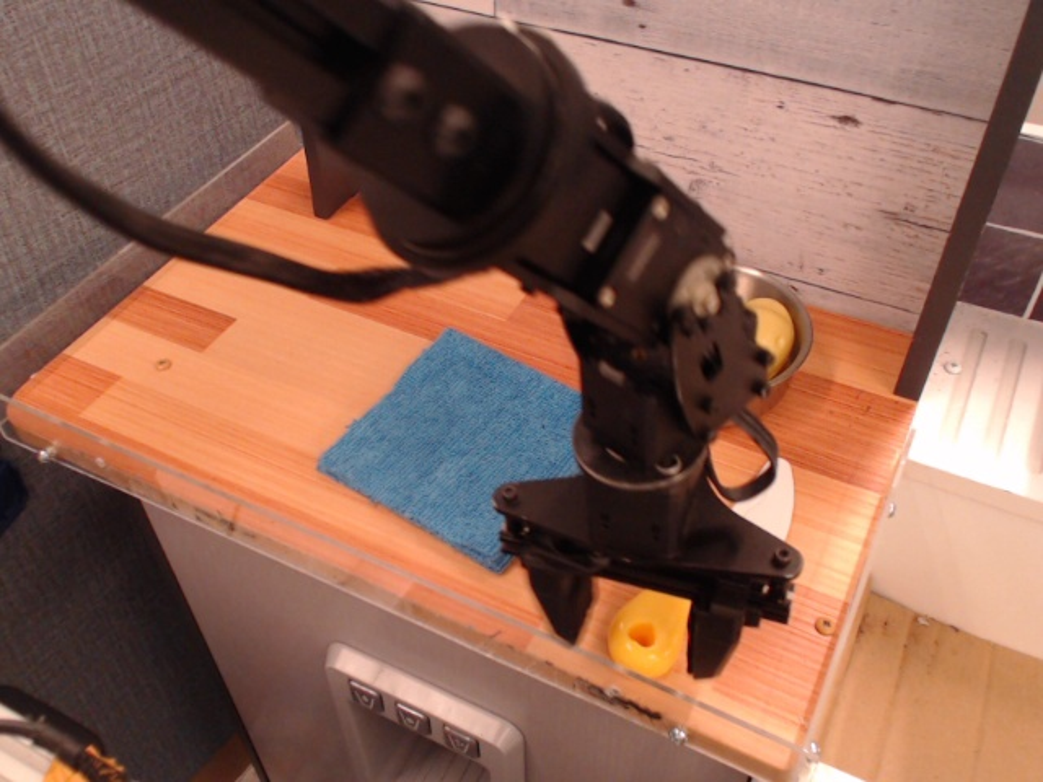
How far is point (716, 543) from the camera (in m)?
0.318
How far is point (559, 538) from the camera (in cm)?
33.9
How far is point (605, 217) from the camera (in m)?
0.212
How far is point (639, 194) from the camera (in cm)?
21.5
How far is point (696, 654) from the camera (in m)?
0.339
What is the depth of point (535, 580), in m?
0.344
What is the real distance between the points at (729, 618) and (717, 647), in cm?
1.9
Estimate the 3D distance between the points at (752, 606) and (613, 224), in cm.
16.1
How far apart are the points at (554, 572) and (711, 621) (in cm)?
5.4
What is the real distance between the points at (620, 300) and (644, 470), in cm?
7.7
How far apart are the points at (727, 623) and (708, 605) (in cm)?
0.8
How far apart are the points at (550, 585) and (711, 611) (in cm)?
5.6
